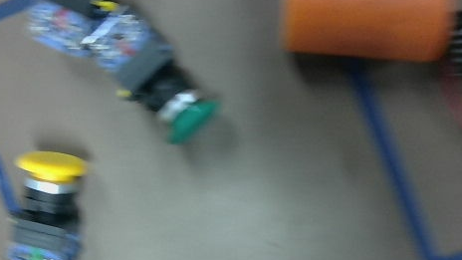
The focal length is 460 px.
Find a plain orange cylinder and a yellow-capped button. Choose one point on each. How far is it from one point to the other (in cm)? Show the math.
Plain orange cylinder: at (357, 13), depth ~ 23.7 cm
Yellow-capped button: at (57, 167), depth ~ 27.6 cm
Difference across the image ~ 18.6 cm
Depth difference = 27.6 - 23.7 = 3.9 cm
Straight-line distance = sqrt(difference across the image**2 + depth difference**2) = sqrt(18.6**2 + 3.9**2) = 19.0 cm
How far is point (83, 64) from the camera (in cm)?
29.7
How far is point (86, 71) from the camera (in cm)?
29.8
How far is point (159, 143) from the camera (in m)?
0.30
